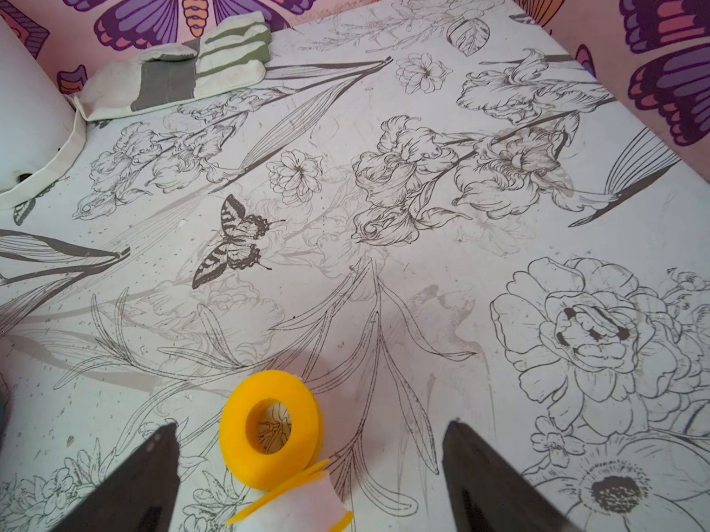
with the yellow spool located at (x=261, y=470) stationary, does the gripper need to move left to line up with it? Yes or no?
yes

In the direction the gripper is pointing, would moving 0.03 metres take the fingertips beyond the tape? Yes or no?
yes

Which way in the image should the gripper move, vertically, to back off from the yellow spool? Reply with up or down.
up

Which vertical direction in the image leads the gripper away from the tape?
up

